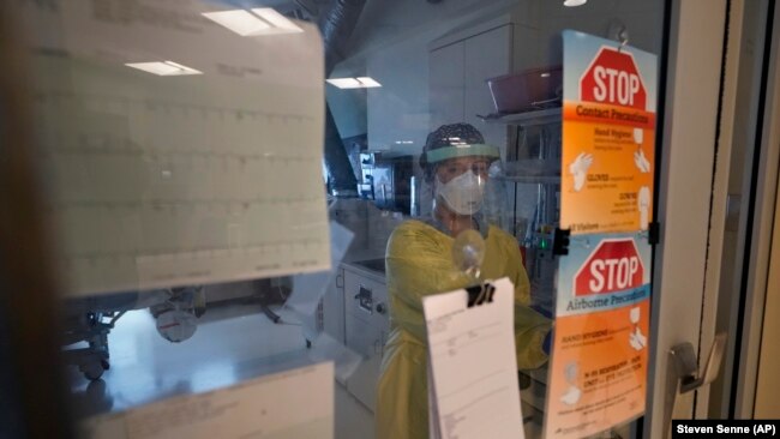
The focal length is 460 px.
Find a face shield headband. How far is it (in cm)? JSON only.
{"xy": [461, 152], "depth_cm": 119.6}
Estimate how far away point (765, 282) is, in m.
1.564
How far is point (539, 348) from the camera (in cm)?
106.2
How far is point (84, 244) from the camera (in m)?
0.598
